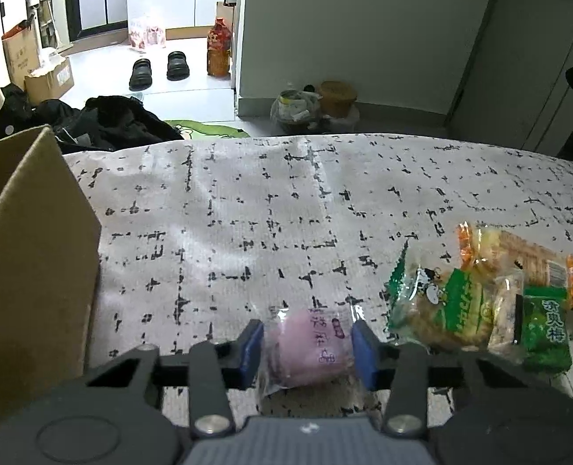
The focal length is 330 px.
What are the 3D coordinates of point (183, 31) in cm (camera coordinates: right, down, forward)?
(-71.9, -137.7, 186.3)

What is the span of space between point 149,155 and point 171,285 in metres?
0.129

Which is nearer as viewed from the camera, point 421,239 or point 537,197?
point 421,239

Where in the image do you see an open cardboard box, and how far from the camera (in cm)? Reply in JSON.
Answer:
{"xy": [26, 265], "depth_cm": 10.1}

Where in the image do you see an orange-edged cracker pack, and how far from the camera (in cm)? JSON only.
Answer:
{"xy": [520, 256], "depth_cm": 17.9}

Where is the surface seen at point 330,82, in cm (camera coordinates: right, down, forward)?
(15.5, -55.8, 112.4)

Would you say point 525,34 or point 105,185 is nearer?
point 105,185

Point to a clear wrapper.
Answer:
(311,353)

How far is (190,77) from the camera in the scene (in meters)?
1.429

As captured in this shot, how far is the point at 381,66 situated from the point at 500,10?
0.572 meters

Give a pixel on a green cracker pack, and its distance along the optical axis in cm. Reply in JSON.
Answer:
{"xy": [445, 309], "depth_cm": 16.1}

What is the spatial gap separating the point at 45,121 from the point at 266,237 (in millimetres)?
1224

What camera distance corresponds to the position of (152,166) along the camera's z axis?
24.9 cm

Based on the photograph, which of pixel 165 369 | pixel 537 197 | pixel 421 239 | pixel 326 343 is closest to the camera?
pixel 165 369

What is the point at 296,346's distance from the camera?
14.7 cm

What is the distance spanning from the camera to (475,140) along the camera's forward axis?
45.09 inches

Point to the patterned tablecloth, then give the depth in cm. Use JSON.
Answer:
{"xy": [269, 221], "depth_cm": 22.2}

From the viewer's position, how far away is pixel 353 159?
266 mm

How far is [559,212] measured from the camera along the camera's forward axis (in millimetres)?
252

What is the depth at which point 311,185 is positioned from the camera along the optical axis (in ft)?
0.809

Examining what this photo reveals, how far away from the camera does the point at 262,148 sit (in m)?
0.267

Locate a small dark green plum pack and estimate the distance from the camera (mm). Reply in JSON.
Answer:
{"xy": [547, 331], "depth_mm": 140}

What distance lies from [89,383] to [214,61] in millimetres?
1604
